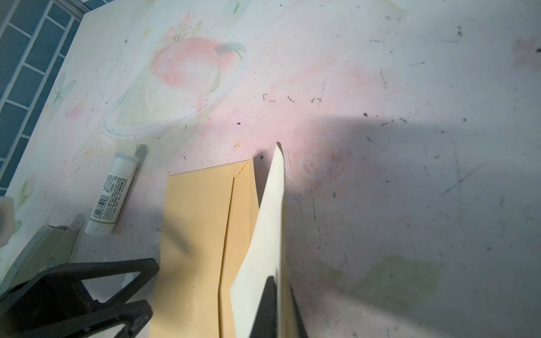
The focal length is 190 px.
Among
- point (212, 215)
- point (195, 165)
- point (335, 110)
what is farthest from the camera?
point (195, 165)

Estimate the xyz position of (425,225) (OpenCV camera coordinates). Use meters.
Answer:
(0.097, 0.029, 0.123)

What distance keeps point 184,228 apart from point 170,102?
0.167 metres

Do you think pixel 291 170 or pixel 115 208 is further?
pixel 115 208

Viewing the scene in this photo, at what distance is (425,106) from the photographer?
5.49 inches

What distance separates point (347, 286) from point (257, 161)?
120 mm

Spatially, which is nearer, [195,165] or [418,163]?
[418,163]

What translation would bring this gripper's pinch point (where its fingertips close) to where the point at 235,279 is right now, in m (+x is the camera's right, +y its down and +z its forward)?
(-0.032, 0.030, 0.065)

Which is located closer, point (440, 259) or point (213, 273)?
point (440, 259)

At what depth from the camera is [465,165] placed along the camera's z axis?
0.402 feet

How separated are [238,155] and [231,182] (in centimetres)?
2.7

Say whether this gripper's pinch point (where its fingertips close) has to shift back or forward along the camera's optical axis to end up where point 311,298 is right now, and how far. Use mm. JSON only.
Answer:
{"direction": "forward", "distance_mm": 44}

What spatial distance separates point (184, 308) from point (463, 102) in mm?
269

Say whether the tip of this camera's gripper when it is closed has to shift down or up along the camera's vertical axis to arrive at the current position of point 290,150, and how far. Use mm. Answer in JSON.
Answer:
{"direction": "up", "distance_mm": 73}

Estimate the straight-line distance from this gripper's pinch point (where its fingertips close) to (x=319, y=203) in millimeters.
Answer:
75

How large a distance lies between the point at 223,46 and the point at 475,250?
11.86 inches

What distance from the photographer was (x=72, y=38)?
481mm

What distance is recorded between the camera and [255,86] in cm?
20.8

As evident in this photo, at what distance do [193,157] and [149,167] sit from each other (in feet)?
0.244

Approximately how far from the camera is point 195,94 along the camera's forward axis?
0.243 metres

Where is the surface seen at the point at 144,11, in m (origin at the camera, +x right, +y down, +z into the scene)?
(-0.245, -0.291, 0.358)

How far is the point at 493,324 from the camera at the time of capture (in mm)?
102

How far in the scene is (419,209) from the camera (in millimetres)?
126

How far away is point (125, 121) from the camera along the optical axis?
294 millimetres

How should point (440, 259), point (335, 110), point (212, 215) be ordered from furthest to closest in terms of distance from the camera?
point (212, 215) → point (335, 110) → point (440, 259)

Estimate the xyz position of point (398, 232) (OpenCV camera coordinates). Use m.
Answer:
(0.083, 0.035, 0.128)

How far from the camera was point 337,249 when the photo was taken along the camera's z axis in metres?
0.139
